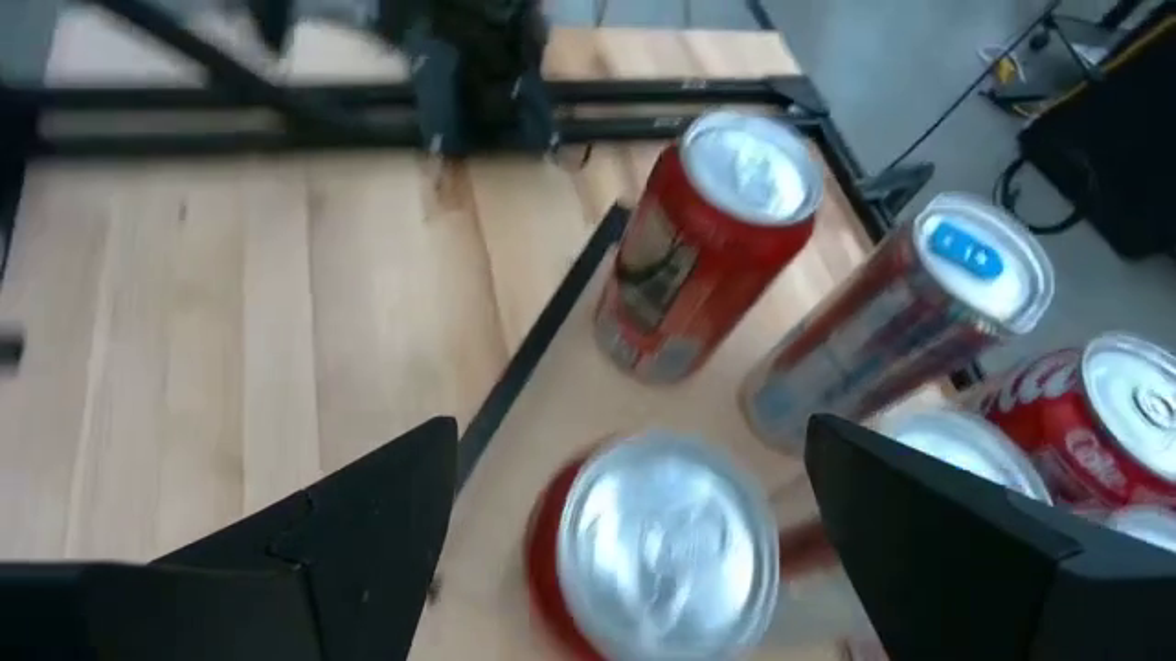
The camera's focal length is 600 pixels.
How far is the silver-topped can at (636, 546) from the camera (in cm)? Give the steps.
Physical size ≈ 5.3 cm
Edge pixels: (557, 546), (776, 546)
Apparent size = 776 − 557 = 219 px
Distance = focal length × physical size ÷ apparent size = 600 × 5.3 ÷ 219 = 14.5 cm
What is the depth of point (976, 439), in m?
0.160
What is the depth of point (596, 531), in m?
0.140
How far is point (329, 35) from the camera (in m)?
0.590
